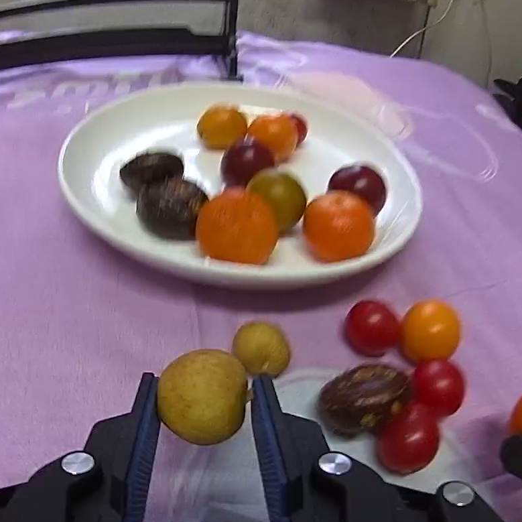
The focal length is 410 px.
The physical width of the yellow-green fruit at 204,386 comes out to 2.6 centimetres.
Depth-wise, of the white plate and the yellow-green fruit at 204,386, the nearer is the yellow-green fruit.
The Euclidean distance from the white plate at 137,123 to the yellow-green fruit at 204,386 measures 27.6 centimetres.
